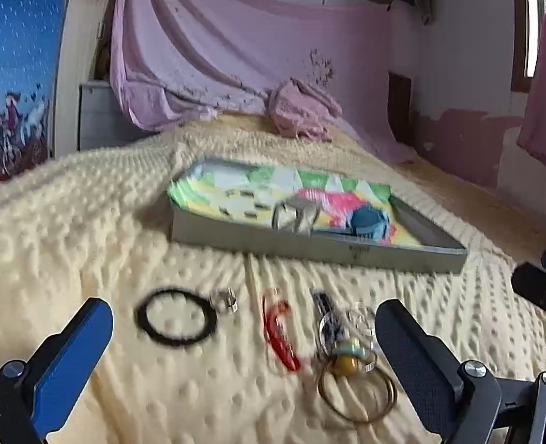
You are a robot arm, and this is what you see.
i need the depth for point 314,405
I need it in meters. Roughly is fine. 0.16 meters.
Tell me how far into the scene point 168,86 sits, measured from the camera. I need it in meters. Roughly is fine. 1.31 meters.
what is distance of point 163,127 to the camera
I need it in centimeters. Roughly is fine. 130 centimeters.
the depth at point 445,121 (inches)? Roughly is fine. 62 inches.
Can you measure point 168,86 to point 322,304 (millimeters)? 1361 millimeters.
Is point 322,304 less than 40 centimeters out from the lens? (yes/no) Yes.
